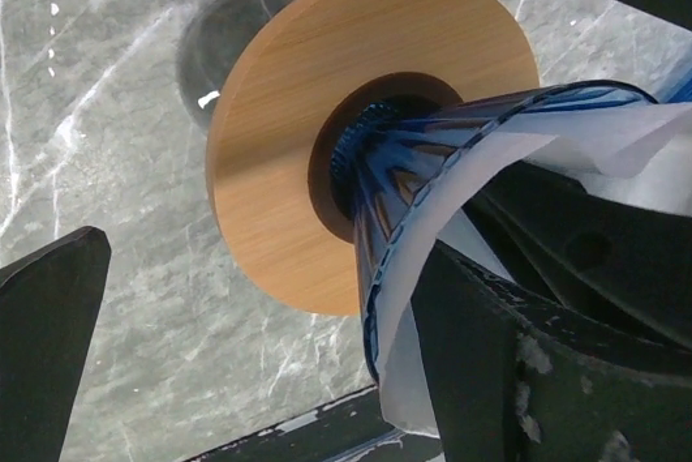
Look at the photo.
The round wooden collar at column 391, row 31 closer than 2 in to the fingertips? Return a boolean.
false

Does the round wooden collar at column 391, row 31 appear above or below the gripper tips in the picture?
above

